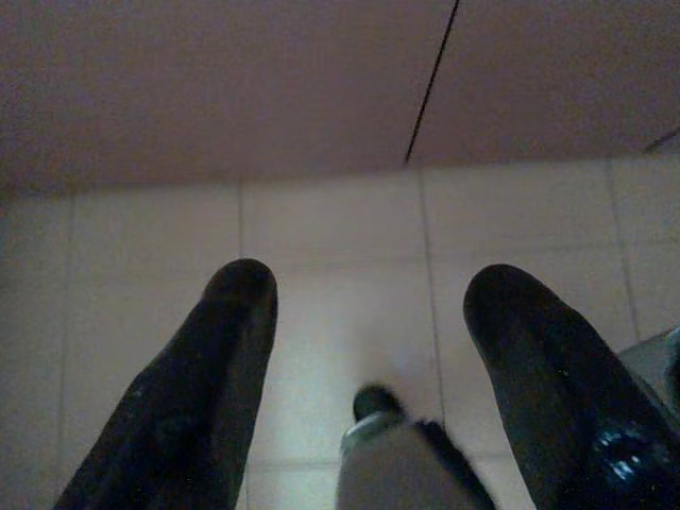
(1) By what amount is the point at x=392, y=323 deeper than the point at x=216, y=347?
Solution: about 55.7cm
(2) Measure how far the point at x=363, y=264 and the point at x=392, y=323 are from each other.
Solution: about 9.6cm
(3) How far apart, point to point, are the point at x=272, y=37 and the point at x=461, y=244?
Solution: about 40.2cm
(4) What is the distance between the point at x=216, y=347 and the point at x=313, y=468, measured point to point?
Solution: about 60.9cm
